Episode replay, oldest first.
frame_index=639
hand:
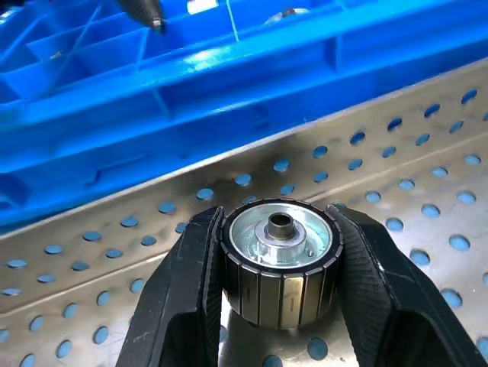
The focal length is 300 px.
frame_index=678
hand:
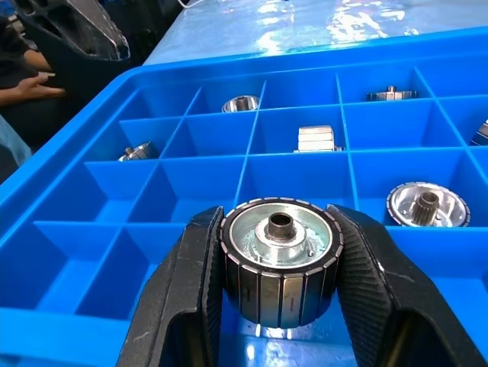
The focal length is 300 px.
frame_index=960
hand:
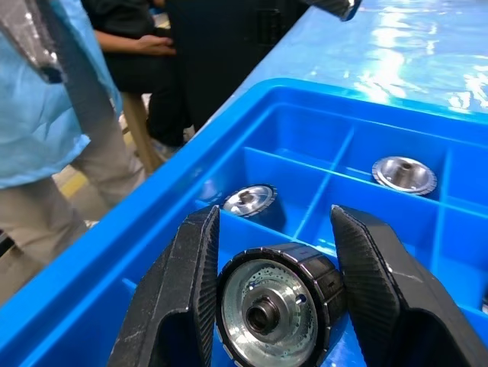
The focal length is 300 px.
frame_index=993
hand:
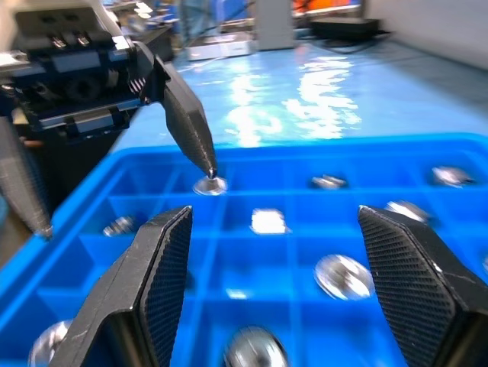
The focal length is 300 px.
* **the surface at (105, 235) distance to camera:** 8.7 inches
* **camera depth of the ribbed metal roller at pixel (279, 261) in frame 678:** 3.0 inches
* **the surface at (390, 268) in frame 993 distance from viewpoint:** 3.3 inches
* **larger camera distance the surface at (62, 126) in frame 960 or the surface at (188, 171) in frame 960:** the surface at (62, 126) in frame 960
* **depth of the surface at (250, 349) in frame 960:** 3.3 inches
